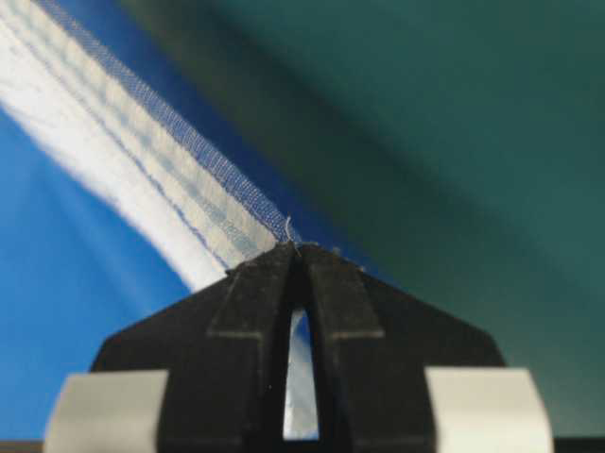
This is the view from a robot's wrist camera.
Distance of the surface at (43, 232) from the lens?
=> It's roughly 0.393 m from the lens.
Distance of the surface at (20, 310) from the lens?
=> It's roughly 0.365 m from the lens.
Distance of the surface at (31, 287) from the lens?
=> It's roughly 0.373 m from the lens.
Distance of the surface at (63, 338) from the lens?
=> It's roughly 0.357 m from the lens.
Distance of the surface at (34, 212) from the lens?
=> It's roughly 0.401 m from the lens.
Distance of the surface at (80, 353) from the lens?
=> It's roughly 0.353 m from the lens.
